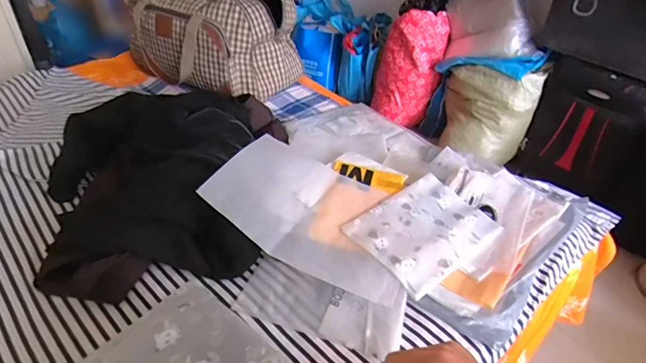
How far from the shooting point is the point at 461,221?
86.5 centimetres

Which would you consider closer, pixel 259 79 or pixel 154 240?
pixel 154 240

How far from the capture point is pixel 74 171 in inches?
38.83

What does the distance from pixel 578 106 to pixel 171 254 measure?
1.388 metres

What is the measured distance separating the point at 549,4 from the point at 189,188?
1333 mm

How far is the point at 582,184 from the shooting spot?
162.9cm

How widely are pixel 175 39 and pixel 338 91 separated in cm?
110.0

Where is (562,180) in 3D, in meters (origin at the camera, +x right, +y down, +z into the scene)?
(0.915, -0.003, 1.630)

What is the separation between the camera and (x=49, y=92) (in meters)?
1.281

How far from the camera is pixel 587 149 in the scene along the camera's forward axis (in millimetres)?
1522

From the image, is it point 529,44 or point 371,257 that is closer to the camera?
point 371,257

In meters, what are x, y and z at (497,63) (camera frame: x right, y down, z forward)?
(0.634, -0.429, 1.551)

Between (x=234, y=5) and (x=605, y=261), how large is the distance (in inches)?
44.64

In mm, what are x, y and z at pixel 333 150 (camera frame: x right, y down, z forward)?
(26, -77, 1072)

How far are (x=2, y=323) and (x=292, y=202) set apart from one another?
1.780ft

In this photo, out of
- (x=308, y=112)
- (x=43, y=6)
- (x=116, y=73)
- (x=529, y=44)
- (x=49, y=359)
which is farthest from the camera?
(x=43, y=6)

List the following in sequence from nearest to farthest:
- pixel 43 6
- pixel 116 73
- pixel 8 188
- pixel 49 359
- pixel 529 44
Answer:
pixel 49 359 → pixel 8 188 → pixel 116 73 → pixel 529 44 → pixel 43 6

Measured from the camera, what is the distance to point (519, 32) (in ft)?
5.130

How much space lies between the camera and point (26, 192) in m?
0.960

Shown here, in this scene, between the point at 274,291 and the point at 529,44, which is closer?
the point at 274,291

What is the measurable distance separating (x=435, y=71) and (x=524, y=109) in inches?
15.67

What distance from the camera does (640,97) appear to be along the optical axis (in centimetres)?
134.4

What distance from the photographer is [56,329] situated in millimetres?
716
